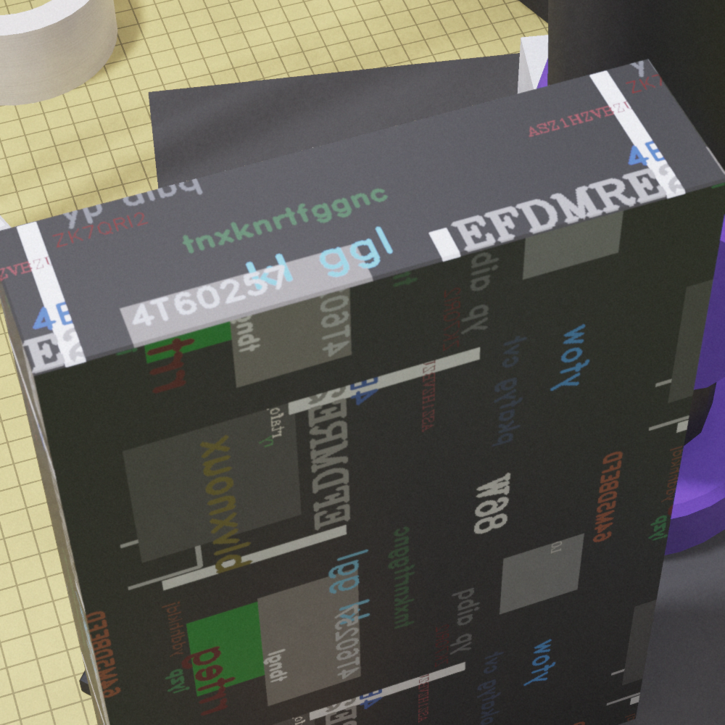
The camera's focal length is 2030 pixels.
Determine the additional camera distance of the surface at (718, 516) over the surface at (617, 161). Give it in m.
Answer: The distance from the camera to the surface at (718, 516) minus the distance to the surface at (617, 161) comes out to 0.275 m.
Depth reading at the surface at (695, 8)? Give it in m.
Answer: Measured from the camera, the surface at (695, 8) is 0.675 m away.
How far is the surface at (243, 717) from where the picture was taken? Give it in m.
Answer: The surface at (243, 717) sits 0.715 m from the camera.
